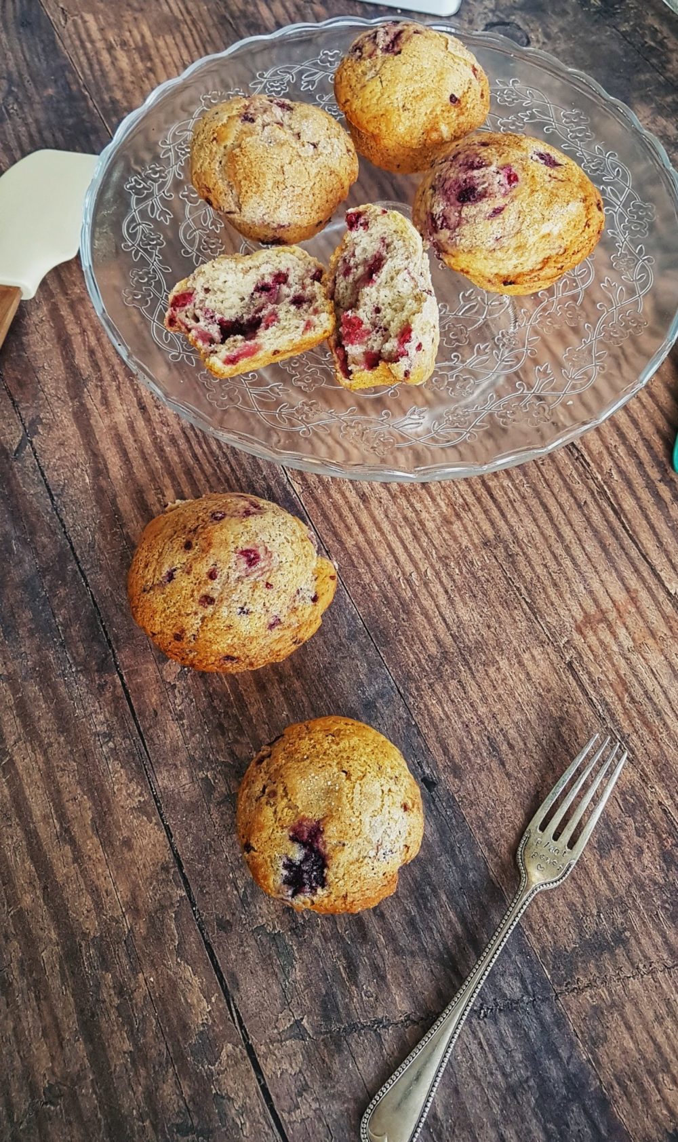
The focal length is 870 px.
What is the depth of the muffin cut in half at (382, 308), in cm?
35.1
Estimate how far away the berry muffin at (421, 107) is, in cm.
37.4
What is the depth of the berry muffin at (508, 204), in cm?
35.3
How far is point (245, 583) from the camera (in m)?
0.35
